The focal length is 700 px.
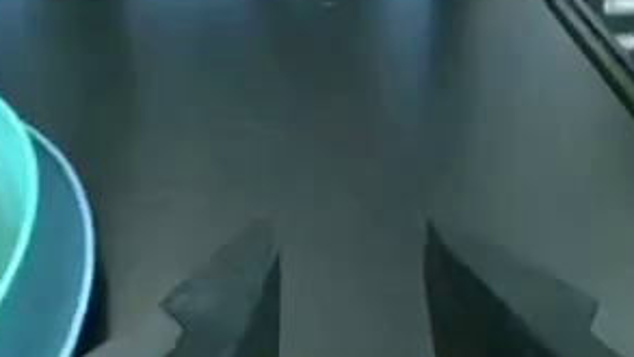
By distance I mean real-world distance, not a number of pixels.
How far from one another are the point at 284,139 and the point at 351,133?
0.108 feet

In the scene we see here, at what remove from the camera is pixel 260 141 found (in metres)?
0.337

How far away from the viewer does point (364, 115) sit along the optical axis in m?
0.354

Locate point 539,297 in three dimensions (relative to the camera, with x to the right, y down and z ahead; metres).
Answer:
(0.024, 0.013, 0.079)

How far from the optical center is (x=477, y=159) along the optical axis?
331mm

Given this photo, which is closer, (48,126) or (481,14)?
(48,126)

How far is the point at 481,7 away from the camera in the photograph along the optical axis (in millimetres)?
441

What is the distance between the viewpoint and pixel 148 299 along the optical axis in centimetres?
26.4

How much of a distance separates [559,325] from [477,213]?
0.235 m

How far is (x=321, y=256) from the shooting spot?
0.283 metres

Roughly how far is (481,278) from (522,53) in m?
0.343

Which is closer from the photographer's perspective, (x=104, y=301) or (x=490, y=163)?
(x=104, y=301)

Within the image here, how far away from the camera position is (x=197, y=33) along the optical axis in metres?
0.410

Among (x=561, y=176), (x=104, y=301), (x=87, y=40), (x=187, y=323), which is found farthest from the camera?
(x=87, y=40)

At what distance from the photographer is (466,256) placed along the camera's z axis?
9.1 centimetres

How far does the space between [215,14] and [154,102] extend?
9.6 cm

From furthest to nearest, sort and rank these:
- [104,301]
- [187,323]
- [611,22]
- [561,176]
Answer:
[611,22], [561,176], [104,301], [187,323]

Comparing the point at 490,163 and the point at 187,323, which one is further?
the point at 490,163

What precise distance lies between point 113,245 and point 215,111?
98 millimetres

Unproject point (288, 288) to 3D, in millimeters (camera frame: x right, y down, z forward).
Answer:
(-11, 41, 270)

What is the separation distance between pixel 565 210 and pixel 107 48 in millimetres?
260

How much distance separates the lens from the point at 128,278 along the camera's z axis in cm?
27.1

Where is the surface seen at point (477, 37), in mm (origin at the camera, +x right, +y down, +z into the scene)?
(94, -84, 413)
